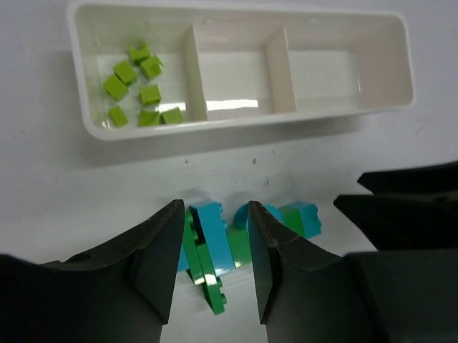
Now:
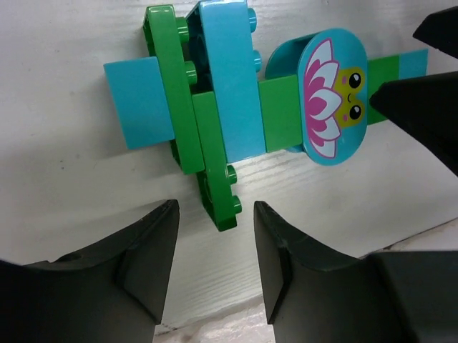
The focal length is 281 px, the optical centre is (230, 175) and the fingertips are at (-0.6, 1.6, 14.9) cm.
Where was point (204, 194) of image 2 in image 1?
[206, 294]
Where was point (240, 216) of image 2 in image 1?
[226, 307]
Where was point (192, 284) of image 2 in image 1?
out of view
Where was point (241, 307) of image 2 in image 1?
out of view
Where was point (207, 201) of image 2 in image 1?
[207, 297]
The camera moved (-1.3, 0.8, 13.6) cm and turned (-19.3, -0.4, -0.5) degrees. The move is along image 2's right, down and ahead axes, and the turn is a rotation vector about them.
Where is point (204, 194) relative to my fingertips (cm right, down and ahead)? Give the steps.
Match in image 1: (206, 294)
Lens distortion: small
With the camera's turn undone = (206, 294) rotated by (19.3, 0.4, 0.5) degrees = (209, 193)
Disparity in x = 209 - 204 = 5 px, too small to triangulate
Depth by eye ≈ 14.2 cm
Right of the camera = (x - centre x) × depth / focal length = (204 - 230) × 14.2 / 281 = -1.3 cm
Down from the camera = (y - centre y) × depth / focal length = (194 - 175) × 14.2 / 281 = 1.0 cm
Offset = (right, down, depth) - fingertips = (-1.3, 1.0, 14.2) - (-0.6, 1.6, 14.9) = (-0.7, -0.6, -0.7) cm
Between the fingers? yes
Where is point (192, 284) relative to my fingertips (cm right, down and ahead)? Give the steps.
Match in image 1: out of view, so can't triangulate
Depth by eye ≈ 17.4 cm
Right of the camera = (x - centre x) × depth / focal length = (192 - 230) × 17.4 / 281 = -2.4 cm
Down from the camera = (y - centre y) × depth / focal length = (284 - 175) × 17.4 / 281 = 6.7 cm
Offset = (right, down, depth) - fingertips = (-2.4, 6.7, 17.4) - (-0.6, 1.6, 14.9) = (-1.8, 5.1, 2.5) cm
Between the fingers? no
